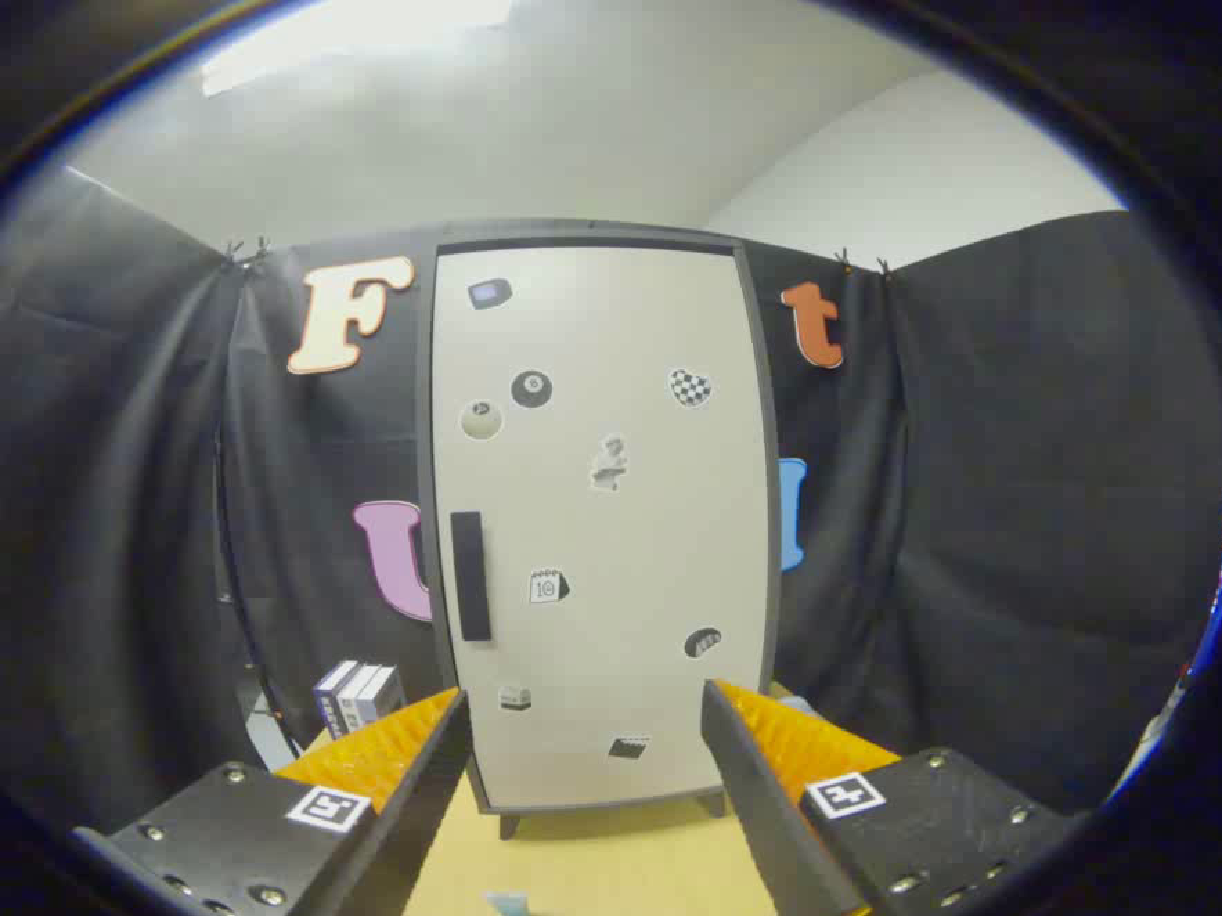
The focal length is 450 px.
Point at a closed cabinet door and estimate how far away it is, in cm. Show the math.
Position in the image: (602, 526)
Opposite edges: (437, 528), (775, 517)
Size in pixels = sqrt((775 - 437)^2 + (528 - 517)^2) = 338 px
Real size ≈ 34.3 cm
Distance = focal length * real size / size in pixels = 450 * 34.3 / 338 = 45.7 cm
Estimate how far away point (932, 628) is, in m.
0.971
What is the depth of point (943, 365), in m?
0.894
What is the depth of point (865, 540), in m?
1.064
